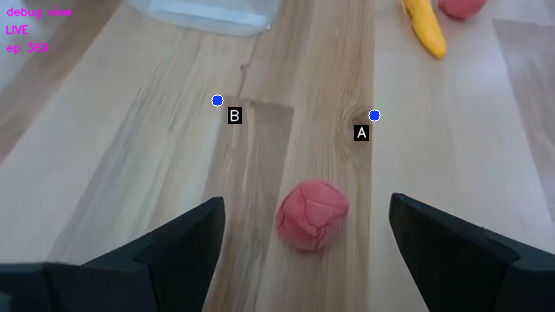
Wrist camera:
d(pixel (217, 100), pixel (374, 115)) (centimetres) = 8.8
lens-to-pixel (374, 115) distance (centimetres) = 15.8
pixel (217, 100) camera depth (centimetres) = 15.7
